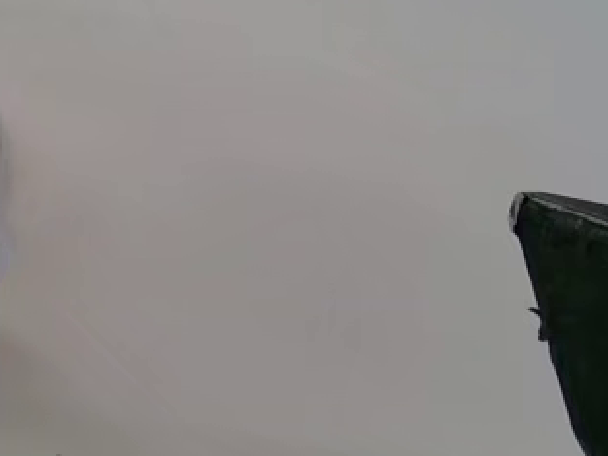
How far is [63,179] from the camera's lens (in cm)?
16.0

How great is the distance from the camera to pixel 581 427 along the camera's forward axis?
90 millimetres

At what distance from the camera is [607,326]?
0.273 feet

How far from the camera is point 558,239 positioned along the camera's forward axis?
9.5 cm

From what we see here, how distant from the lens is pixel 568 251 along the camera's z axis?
0.093 m

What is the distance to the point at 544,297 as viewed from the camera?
0.098 metres
